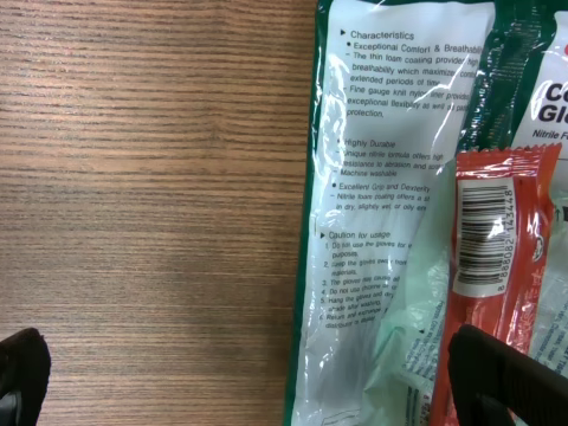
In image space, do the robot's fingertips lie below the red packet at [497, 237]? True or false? true
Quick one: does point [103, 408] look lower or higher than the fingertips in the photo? lower
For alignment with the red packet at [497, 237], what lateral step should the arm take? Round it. right 0.07 metres
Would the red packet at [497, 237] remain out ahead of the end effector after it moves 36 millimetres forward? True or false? false
